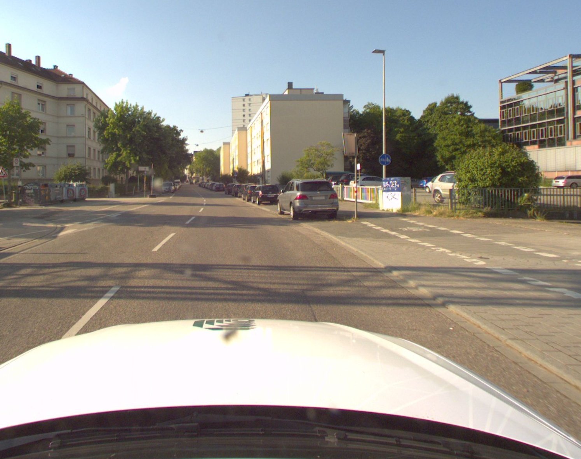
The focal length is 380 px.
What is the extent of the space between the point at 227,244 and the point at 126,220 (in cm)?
762

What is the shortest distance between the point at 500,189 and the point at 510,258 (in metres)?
9.16

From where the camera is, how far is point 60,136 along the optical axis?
4813 centimetres

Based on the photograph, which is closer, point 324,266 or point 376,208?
point 324,266

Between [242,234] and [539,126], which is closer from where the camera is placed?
[242,234]

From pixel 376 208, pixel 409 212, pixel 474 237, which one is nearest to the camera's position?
pixel 474 237

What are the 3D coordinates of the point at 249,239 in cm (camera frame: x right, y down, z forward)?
(-120, 28, 1047)

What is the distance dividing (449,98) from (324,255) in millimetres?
68438

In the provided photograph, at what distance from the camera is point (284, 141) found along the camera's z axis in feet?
205

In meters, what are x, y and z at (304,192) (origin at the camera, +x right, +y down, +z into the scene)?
(0.47, -1.54, 16.04)

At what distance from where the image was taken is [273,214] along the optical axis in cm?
2024

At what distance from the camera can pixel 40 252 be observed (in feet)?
25.9

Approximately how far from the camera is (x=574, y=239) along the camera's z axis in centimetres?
1095

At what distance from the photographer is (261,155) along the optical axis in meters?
73.6

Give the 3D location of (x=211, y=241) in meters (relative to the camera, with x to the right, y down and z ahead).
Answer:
(-2.13, 0.32, 9.83)

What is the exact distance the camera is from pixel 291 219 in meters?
17.0

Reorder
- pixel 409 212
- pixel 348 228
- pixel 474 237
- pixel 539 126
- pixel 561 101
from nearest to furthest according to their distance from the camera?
pixel 474 237
pixel 348 228
pixel 409 212
pixel 561 101
pixel 539 126

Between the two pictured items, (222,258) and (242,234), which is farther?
(242,234)

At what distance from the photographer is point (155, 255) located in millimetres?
7677

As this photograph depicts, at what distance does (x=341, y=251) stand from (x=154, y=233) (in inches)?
223

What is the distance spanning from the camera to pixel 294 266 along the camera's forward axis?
7041mm

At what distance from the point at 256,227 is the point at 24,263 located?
307 inches

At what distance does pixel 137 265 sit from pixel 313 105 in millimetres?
60158
